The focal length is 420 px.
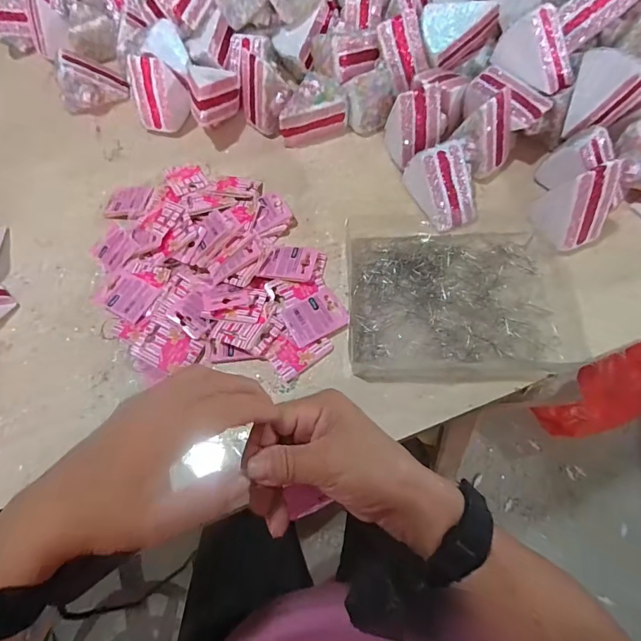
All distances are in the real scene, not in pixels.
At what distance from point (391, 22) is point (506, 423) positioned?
995 mm

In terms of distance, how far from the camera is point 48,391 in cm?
43.2

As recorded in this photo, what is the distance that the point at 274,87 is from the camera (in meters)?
0.520

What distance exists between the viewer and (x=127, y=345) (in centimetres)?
43.9

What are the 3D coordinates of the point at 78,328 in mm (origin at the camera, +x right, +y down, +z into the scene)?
(-266, 9, 455)

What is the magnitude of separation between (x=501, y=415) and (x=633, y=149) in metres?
0.829

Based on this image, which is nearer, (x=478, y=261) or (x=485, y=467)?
(x=478, y=261)

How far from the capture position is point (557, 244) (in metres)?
0.454

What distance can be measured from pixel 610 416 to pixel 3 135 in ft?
4.846

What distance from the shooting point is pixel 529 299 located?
436 millimetres

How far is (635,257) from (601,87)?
0.616 feet

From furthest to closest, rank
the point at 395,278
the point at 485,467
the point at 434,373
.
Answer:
1. the point at 485,467
2. the point at 395,278
3. the point at 434,373

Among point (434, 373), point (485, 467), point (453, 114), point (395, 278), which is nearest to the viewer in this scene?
point (434, 373)

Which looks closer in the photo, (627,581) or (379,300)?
(379,300)

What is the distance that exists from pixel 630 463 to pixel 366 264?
1188mm

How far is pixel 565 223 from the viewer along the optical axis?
430 mm

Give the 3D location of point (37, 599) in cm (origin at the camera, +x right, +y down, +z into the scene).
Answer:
(-15.7, 15.5, 23.1)

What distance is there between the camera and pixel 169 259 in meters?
0.474

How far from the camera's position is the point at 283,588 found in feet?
1.782

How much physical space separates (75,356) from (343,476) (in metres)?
0.348

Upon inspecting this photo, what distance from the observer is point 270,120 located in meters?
0.541

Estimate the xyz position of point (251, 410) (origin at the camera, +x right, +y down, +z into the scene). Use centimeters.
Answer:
(-4.0, 5.2, 24.1)
